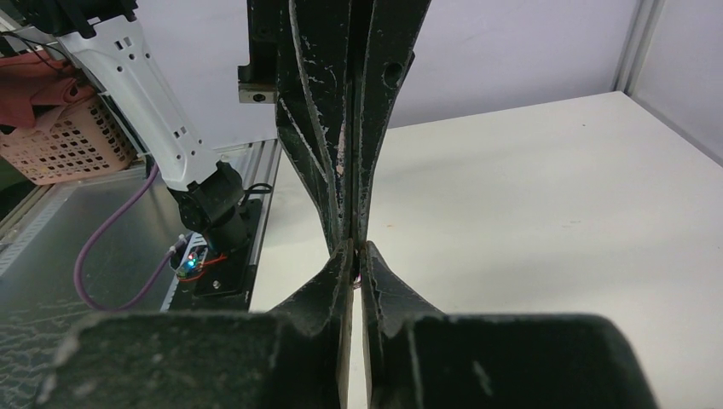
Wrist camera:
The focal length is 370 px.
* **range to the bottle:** No bottle in this image.
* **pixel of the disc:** Not found.
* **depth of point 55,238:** 0.686 m.
